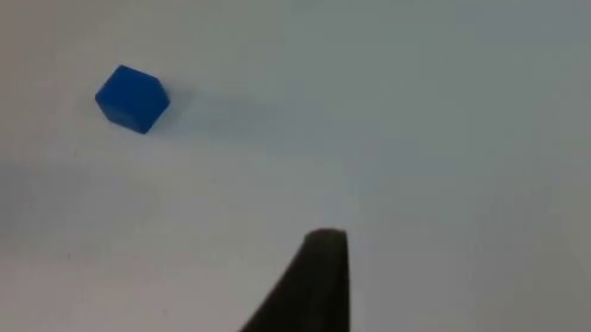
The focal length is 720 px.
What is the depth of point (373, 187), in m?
0.44
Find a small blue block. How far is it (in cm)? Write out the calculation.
Pixel: (133, 98)
Opposite edges: (108, 80), (157, 118)
Apparent size = √((157 − 108)² + (118 − 80)²) = 62 px
Actual size ≈ 3.8 cm
Depth = focal length × actual size / apparent size = 720 × 3.8 / 62 = 44.1 cm
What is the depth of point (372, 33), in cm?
50.4
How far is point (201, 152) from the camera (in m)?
0.46
